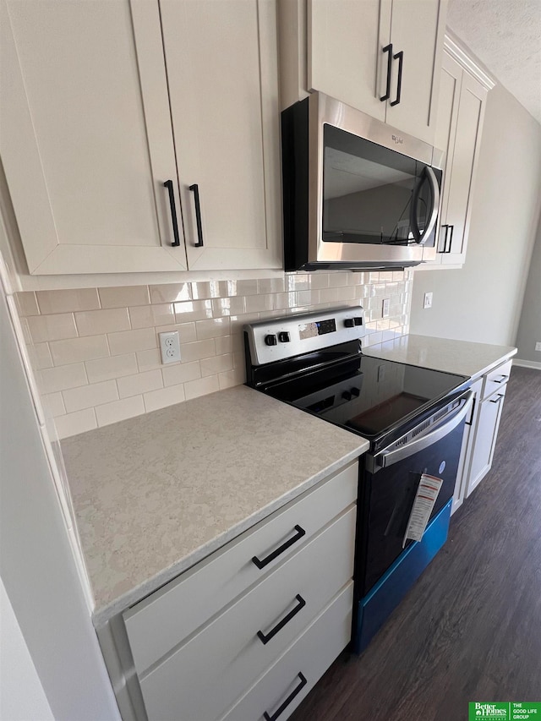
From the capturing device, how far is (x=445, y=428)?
3.83 feet

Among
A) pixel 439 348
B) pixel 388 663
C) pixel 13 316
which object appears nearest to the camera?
pixel 13 316

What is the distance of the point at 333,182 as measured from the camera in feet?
3.10

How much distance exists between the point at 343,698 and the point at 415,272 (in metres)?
2.18

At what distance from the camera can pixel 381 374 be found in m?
1.48

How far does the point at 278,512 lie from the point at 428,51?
1662 mm

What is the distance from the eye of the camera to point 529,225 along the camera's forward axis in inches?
144

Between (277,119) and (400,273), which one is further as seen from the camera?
(400,273)

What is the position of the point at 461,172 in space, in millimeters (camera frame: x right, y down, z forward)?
(1053, -1037, 1727)

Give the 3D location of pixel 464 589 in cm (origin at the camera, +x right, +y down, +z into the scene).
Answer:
(89, 105, 143)

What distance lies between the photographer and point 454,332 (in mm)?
2754

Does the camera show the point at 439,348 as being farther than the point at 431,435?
Yes

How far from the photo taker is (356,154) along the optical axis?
0.98 m

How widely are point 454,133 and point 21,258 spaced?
1.99 m

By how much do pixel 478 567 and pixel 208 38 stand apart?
2274mm

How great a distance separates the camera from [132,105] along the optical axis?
26.3 inches

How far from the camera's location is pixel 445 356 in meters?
1.70

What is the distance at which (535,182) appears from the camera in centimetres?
353

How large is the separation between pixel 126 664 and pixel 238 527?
11.9 inches

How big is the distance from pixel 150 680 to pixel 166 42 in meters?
1.31

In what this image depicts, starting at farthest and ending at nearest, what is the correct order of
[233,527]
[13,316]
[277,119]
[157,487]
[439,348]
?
[439,348] → [277,119] → [157,487] → [233,527] → [13,316]

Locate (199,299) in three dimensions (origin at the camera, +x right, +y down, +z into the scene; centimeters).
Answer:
(-26, -23, 117)

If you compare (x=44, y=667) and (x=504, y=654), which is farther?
(x=504, y=654)
